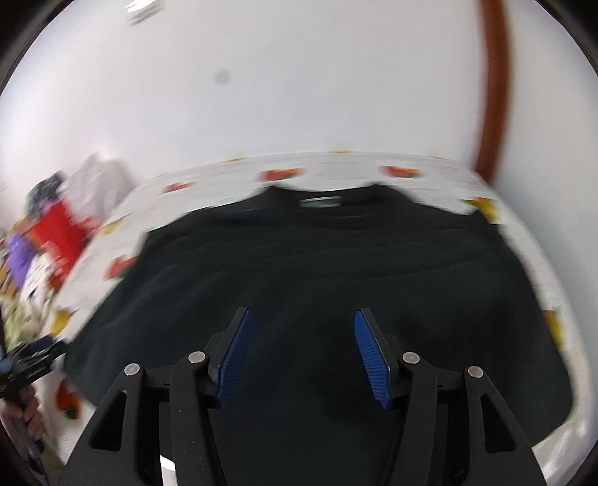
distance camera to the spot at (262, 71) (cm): 36
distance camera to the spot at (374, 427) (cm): 13
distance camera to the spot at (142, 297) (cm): 22
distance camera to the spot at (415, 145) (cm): 45
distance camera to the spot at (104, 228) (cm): 38
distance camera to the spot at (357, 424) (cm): 13
